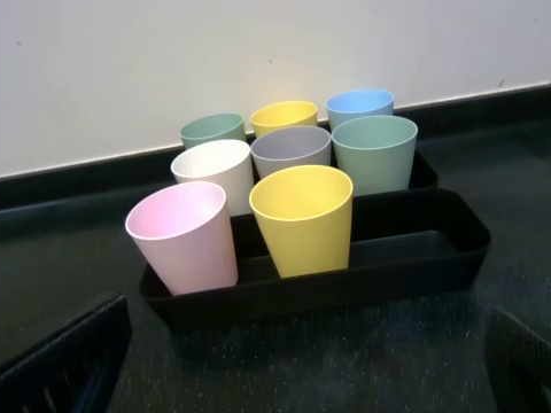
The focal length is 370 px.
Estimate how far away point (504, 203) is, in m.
0.37
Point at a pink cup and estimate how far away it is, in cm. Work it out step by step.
Pixel: (185, 234)
Endpoints: (137, 246), (230, 230)
Span in the image = √((230 − 137)² + (246 − 230)²) = 94 px
True span ≈ 6.9 cm
Depth = focal length × true span / span in the image = 370 × 6.9 / 94 = 27.2 cm
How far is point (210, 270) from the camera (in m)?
0.28
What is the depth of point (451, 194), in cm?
31.6
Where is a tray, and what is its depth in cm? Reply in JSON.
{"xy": [432, 258], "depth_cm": 26.5}
